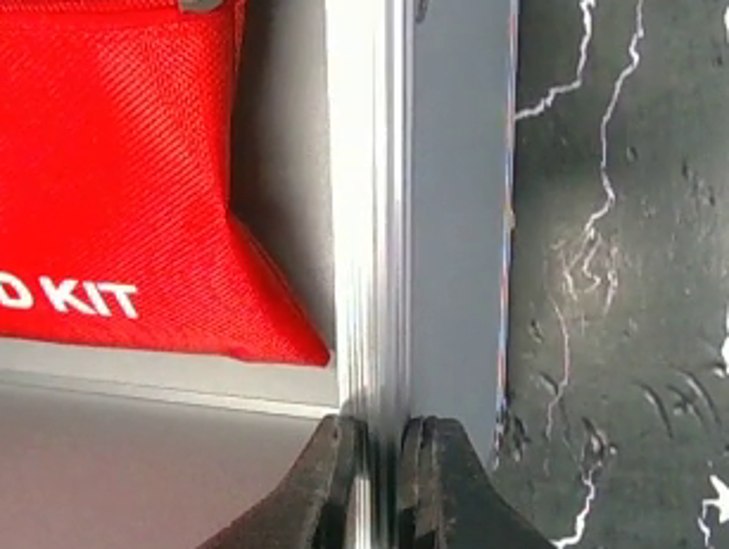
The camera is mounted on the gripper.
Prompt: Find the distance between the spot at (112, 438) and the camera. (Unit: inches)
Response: 10.0 inches

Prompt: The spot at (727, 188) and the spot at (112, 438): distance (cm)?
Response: 17.2 centimetres

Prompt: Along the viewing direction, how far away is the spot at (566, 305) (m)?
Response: 0.245 metres

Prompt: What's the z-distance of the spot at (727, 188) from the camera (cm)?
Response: 22.3 centimetres

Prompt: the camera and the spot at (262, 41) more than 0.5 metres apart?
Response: no

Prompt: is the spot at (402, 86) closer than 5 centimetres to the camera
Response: no

